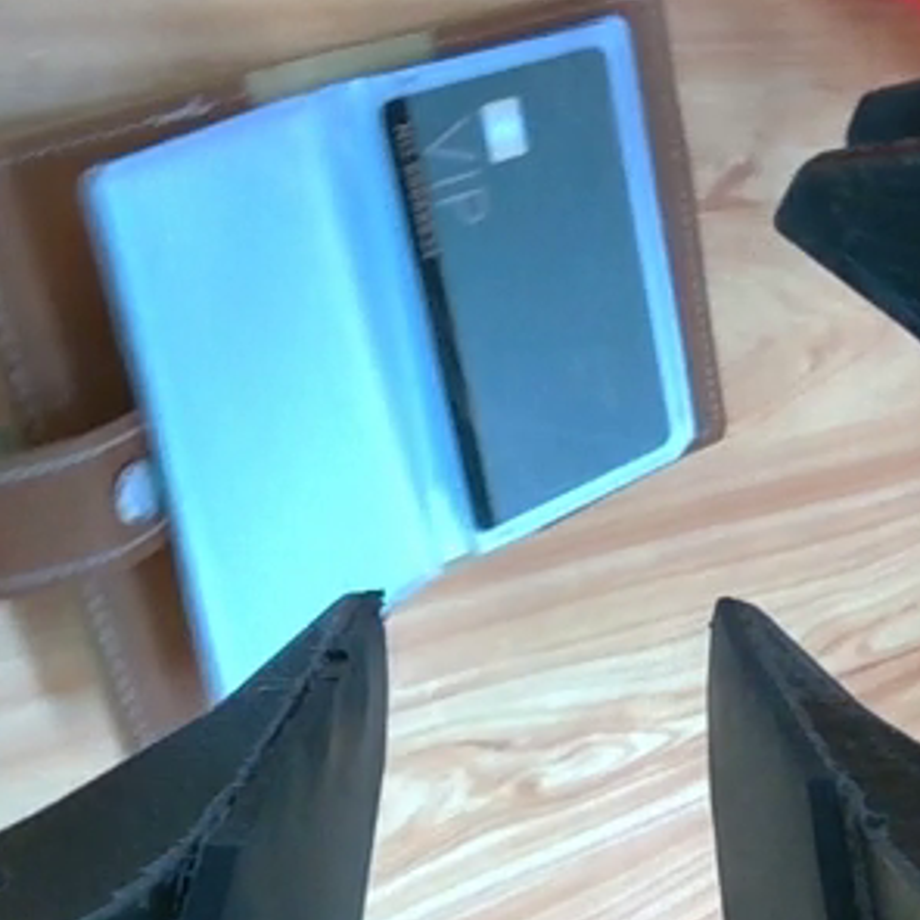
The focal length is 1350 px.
[request] Need to know the nearer one: the card holder at (60,511) or the grey VIP card.
[reply] the card holder
[request] Whats the length of the grey VIP card
[reply] 8.3 centimeters
[request] If you stretched a string from the grey VIP card at (508,138) straight to the card holder at (60,511), how long would it be?
[reply] 10.8 centimeters
